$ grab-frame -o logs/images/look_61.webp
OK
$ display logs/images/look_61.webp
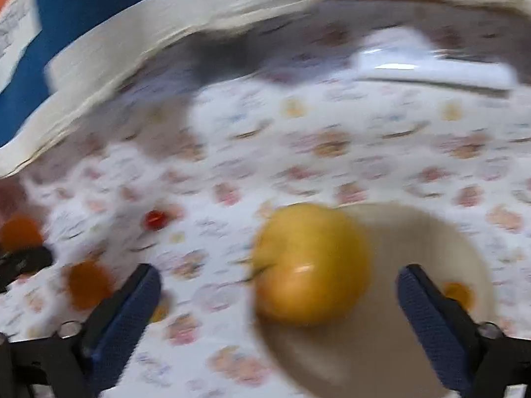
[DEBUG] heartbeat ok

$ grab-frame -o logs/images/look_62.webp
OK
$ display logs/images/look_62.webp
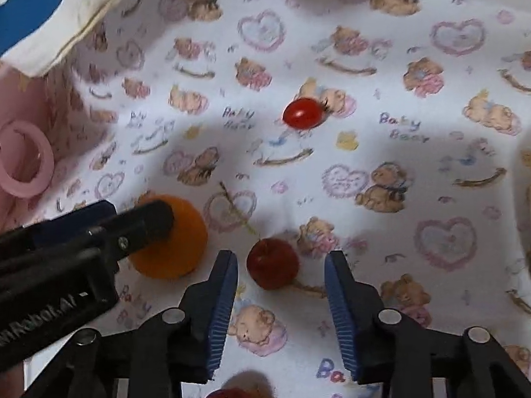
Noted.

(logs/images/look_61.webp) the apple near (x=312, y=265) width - 8.2 cm
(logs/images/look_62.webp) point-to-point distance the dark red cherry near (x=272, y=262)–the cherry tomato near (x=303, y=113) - 11.2 cm
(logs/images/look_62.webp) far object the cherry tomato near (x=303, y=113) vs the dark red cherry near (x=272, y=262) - The cherry tomato
